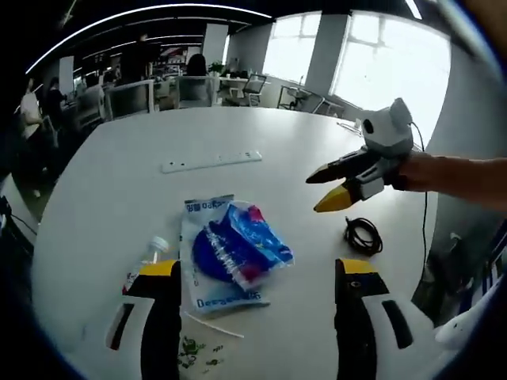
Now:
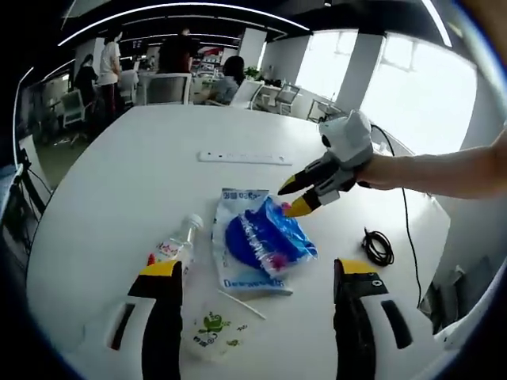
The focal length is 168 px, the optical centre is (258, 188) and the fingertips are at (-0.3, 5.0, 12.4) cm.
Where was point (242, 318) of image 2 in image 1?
[216, 339]
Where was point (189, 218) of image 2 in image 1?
[153, 241]
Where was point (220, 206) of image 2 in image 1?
[185, 220]
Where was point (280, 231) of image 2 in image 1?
[246, 240]
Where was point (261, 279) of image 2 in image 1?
[235, 293]
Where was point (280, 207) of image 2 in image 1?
[246, 212]
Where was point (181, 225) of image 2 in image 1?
[147, 249]
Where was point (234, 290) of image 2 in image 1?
[207, 309]
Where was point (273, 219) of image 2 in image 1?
[238, 228]
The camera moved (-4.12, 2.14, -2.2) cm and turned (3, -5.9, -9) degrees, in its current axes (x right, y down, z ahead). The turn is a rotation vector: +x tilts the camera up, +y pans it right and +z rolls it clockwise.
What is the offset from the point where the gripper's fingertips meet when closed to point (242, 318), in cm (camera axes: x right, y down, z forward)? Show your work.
Same point in image 1: (216, 339)
Lens distortion: too large to triangulate
Estimated depth ≈ 13.4 cm
Right of the camera ≈ -1.7 cm
Down from the camera ≈ 13.4 cm
From the fingertips = (right, down, depth) - fingertips = (-1.7, 13.4, 13.4) - (-0.3, 5.0, 12.4) = (-1.4, 8.4, 1.0) cm
Would closing now pinch that exact spot? no
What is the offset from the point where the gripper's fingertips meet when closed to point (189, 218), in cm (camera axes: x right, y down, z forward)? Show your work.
Same point in image 1: (153, 241)
Lens distortion: too large to triangulate
Estimated depth ≈ 23.5 cm
Right of the camera ≈ -10.3 cm
Down from the camera ≈ 4.4 cm
From the fingertips = (right, down, depth) - fingertips = (-10.3, 4.4, 23.5) - (-0.3, 5.0, 12.4) = (-10.0, -0.6, 11.1) cm
Would closing now pinch that exact spot? no
